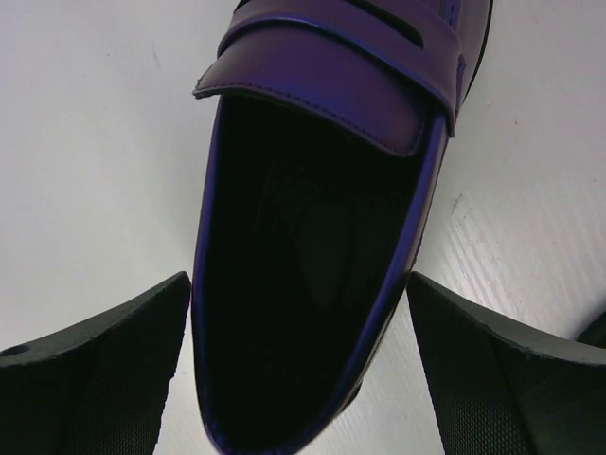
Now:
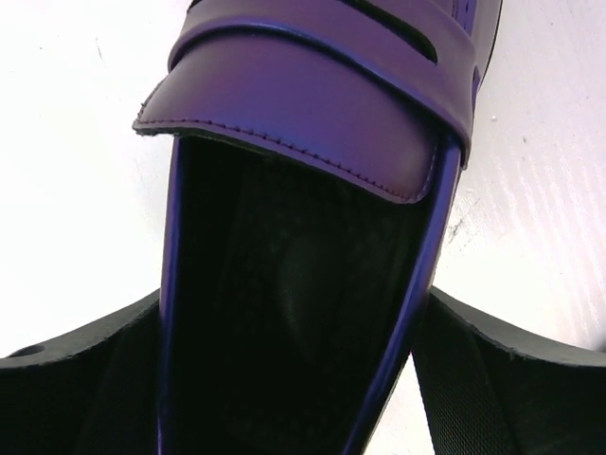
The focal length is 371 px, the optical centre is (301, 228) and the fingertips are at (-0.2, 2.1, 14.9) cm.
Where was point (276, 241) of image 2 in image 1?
[297, 205]
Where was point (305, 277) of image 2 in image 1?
[322, 236]
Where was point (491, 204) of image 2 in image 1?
[487, 179]
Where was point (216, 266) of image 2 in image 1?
[249, 223]
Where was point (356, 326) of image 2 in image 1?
[363, 275]
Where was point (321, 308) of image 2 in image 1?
[335, 261]
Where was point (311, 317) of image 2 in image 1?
[326, 269]
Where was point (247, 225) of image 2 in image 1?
[275, 191]
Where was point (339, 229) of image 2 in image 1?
[350, 195]
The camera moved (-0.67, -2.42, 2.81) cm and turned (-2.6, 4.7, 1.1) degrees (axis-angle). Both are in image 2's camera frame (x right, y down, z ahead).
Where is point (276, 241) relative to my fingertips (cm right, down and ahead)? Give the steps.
Match in image 1: (297, 205)
Lens distortion: small
With the camera's turn undone = (297, 205) rotated by (2.6, -4.7, -1.1) degrees = (266, 188)
Shift in y = 188 − 241 = -53 px
Pixels from centre = 188 − 228 = -40 px
Depth = (focal length × move down − pixels from centre × move ahead) ÷ shift = (371 × (-2.42) − (-40) × 2.81) ÷ (-53) = (-897.82 − (-112.4)) ÷ (-53) = -785.42 ÷ (-53) = 14.8 cm
Right of the camera = (x − centre x) × depth ÷ focal length = (276 − 301) × 14.8 ÷ 371 = -1.0 cm
Down from the camera = (y − centre y) × depth ÷ focal length = (241 − 228) × 14.8 ÷ 371 = 0.5 cm
From the fingertips = (right, down, depth) − fingertips = (-1.0, 0.5, 14.8) − (-0.2, 2.1, 14.9) = (-0.8, -1.6, -0.1) cm
Would the fingertips close on that exact spot? maybe
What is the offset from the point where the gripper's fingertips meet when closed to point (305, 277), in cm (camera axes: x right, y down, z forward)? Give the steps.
Match in image 1: (322, 236)
Lens distortion: small
With the camera's turn undone = (322, 236) rotated by (2.6, -4.7, -1.1) degrees = (292, 219)
Shift in y = 219 − 277 = -58 px
Pixels from centre = 219 − 228 = -9 px
Depth = (focal length × move down − pixels from centre × move ahead) ÷ shift = (371 × (-2.42) − (-9) × 2.81) ÷ (-58) = (-897.82 − (-25.29)) ÷ (-58) = -872.53 ÷ (-58) = 15.0 cm
Right of the camera = (x − centre x) × depth ÷ focal length = (305 − 301) × 15.0 ÷ 371 = 0.2 cm
Down from the camera = (y − centre y) × depth ÷ focal length = (277 − 228) × 15.0 ÷ 371 = 2.0 cm
From the fingertips = (right, down, depth) − fingertips = (0.2, 2.0, 15.0) − (-0.2, 2.1, 14.9) = (0.4, -0.1, 0.1) cm
Would the fingertips close on that exact spot? yes
